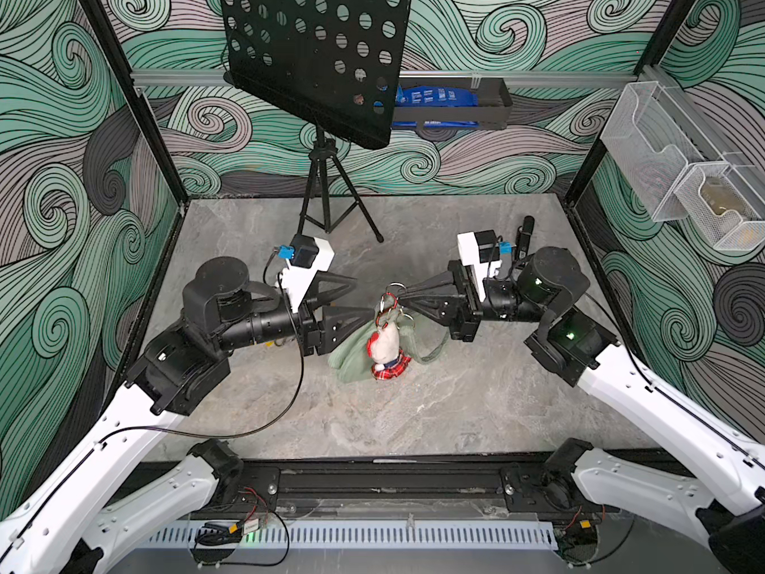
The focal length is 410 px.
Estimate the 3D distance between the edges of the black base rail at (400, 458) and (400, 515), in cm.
9.0
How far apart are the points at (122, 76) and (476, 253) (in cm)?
90.6
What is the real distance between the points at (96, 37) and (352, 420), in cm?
96.8
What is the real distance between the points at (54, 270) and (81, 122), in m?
0.303
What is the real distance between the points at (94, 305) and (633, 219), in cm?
125.9
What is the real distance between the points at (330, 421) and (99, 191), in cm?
69.1
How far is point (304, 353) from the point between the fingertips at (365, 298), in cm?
11.2
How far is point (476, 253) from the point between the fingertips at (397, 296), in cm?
13.2
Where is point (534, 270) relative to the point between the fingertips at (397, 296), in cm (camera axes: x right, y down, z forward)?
15.8, -4.3, -7.6
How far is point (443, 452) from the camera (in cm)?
79.9
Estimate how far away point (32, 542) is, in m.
0.374
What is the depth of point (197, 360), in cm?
45.1
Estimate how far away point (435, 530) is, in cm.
71.0
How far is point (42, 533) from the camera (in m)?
0.377
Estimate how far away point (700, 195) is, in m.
0.700
